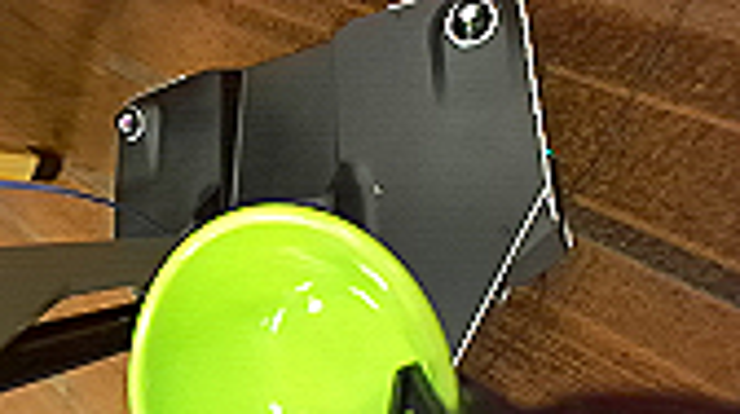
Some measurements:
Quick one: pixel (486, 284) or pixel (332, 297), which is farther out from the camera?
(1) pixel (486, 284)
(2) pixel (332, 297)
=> (1) pixel (486, 284)
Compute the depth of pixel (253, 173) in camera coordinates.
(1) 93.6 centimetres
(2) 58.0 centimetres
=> (2) 58.0 centimetres
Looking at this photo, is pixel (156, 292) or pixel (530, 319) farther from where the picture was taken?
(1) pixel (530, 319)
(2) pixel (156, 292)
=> (1) pixel (530, 319)
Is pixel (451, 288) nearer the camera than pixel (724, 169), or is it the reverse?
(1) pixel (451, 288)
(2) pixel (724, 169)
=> (1) pixel (451, 288)
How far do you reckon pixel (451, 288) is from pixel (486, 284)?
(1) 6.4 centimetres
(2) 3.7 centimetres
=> (2) 3.7 centimetres
